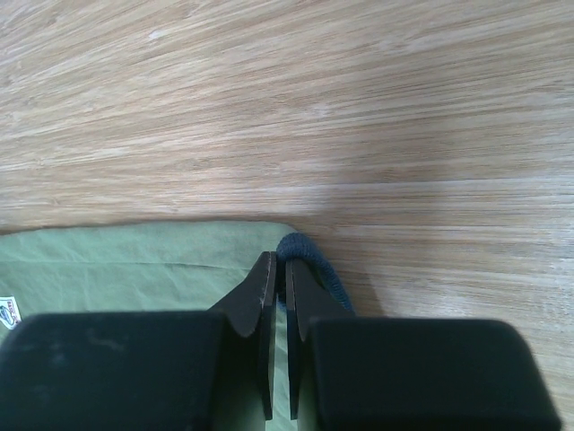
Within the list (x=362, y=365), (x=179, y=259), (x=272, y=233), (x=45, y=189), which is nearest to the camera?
(x=362, y=365)

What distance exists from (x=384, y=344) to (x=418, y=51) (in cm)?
11.2

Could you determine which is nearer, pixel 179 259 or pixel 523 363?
pixel 523 363

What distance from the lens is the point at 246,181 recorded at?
0.167 meters

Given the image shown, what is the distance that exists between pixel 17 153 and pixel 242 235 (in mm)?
203

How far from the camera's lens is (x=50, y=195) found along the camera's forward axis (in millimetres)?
252

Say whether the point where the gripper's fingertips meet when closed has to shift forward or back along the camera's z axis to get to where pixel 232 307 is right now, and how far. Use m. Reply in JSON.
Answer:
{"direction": "back", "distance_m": 0.064}

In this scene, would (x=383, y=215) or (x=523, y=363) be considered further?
(x=383, y=215)

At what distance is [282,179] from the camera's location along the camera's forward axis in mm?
157

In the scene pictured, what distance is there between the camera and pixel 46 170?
246mm

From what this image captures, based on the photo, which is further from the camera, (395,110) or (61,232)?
(61,232)

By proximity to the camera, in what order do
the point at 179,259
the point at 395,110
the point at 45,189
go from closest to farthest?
the point at 395,110, the point at 179,259, the point at 45,189

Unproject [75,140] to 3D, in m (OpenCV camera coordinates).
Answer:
(-0.134, -0.047, 0.219)

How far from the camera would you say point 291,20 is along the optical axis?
133mm

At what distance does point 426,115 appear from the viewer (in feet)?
0.399

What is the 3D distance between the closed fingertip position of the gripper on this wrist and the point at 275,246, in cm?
1.9

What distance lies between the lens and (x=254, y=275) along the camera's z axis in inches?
4.40

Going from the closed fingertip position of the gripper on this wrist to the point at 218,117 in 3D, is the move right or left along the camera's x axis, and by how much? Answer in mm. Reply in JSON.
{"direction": "left", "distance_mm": 30}

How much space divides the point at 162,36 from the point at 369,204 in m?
0.123

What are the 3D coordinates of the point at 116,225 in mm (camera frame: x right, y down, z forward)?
(-110, 7, 224)

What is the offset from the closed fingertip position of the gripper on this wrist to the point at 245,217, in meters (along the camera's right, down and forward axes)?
(-0.018, -0.017, 0.024)

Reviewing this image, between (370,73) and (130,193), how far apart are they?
0.507 feet

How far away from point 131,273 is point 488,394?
232 millimetres

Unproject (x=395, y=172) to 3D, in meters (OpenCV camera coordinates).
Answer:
(0.041, -0.016, 0.133)

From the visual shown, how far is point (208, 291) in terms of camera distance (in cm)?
19.6

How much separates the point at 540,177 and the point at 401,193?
1.74 inches

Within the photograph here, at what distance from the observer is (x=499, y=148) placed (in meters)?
0.114
